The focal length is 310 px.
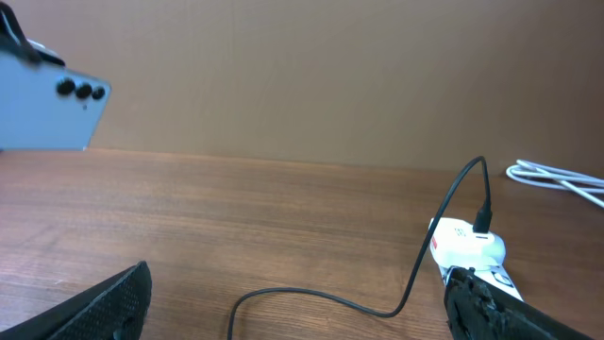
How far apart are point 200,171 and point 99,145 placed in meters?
0.301

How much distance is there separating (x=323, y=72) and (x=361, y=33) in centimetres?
9.4

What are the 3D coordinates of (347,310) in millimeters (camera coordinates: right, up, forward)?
(50, -144, 311)

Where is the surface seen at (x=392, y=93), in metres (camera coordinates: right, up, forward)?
(0.174, 0.142, 0.569)

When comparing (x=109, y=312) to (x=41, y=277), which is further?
(x=41, y=277)

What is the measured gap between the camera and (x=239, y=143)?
658mm

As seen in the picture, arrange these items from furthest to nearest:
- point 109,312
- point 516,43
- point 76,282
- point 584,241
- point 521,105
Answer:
1. point 521,105
2. point 516,43
3. point 584,241
4. point 76,282
5. point 109,312

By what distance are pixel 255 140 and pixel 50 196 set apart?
37.1cm

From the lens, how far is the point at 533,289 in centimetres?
33.8

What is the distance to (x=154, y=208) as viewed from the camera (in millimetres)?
483

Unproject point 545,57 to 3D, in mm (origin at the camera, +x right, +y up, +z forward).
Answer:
(416, 188, 510)

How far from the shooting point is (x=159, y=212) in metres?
0.469

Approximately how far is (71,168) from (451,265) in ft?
2.277

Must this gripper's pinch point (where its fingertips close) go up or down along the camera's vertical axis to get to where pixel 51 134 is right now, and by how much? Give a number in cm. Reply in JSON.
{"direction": "up", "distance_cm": 6.3}

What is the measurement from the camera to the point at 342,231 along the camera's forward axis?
0.431 meters

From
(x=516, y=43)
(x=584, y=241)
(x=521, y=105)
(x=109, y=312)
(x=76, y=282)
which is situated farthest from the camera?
(x=521, y=105)

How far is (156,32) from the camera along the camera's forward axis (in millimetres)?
583

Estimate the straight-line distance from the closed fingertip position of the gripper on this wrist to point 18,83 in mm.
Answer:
244

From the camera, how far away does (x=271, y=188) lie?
1.789 feet

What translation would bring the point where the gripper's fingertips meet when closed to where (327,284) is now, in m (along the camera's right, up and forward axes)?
(0.033, -0.095, 0.248)

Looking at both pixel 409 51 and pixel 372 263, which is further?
pixel 409 51

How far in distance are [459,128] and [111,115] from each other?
28.64 inches

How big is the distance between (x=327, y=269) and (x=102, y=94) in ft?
0.970

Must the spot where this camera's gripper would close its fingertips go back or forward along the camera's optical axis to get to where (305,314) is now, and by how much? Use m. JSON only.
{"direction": "forward", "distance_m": 0.212}

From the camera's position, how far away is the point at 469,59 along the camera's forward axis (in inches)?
20.74

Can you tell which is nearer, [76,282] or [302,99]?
[76,282]

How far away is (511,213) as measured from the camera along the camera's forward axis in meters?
0.476
